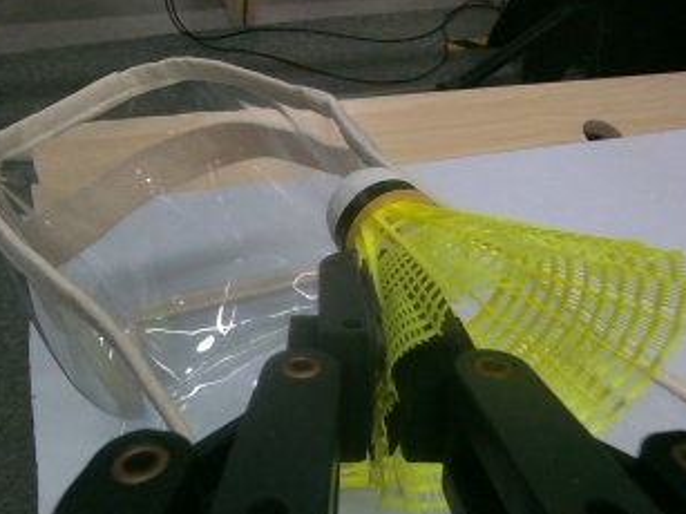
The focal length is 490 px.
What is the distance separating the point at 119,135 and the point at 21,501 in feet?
2.537

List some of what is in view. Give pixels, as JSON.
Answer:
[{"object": "yellow shuttlecock", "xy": [515, 296]}]

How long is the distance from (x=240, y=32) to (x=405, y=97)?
46.40 inches

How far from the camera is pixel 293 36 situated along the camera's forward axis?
1527mm

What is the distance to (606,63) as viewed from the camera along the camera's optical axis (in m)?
1.463

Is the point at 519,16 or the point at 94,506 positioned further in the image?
the point at 519,16

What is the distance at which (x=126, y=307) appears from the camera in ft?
0.965

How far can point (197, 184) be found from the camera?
355 mm

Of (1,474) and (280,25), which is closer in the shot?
(1,474)

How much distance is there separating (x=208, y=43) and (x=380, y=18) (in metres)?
0.615

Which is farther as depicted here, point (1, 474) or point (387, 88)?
point (387, 88)

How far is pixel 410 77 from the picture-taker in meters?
1.560

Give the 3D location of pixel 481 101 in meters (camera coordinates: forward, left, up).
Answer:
(0.519, -0.146, 0.164)

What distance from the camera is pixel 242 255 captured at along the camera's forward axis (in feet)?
1.089

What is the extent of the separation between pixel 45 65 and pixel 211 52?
44.7 cm

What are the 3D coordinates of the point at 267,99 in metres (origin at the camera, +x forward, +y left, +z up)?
(0.203, 0.032, 0.067)

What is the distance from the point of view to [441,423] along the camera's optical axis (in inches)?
3.09

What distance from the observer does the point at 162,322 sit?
29.6 centimetres
